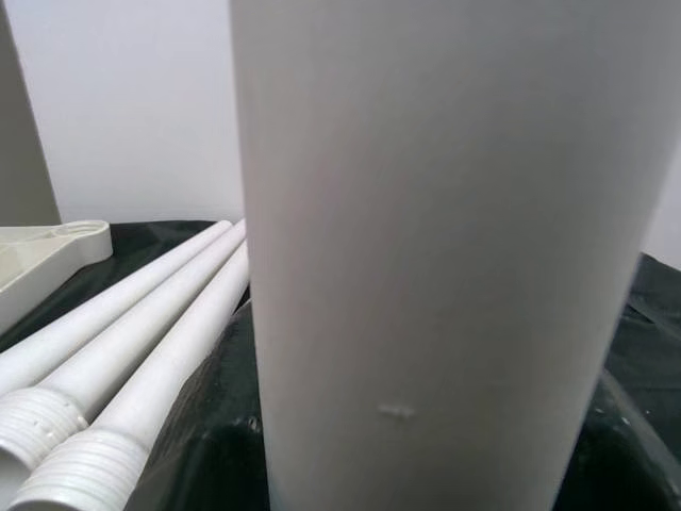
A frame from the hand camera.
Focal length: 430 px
Taking the spot at pixel x=632, y=26 as the reference, how far behind it is the spot at pixel x=86, y=382 in depth in inches? 6.4 inches.
i need the depth for the spot at pixel x=116, y=259
(Unit: inches) 17.9 inches.
From where this photo was taken, how far away is the leg @ x=447, y=256 in inches? 1.8 inches.
How far is the spot at pixel x=376, y=111 from me, looking through this camera in inches? 1.6 inches.
What depth does the camera see the spot at pixel x=126, y=369 at in inches? 8.9 inches.
Which is more close to camera, the spot at pixel x=168, y=297 or the spot at pixel x=46, y=336? The spot at pixel x=46, y=336.
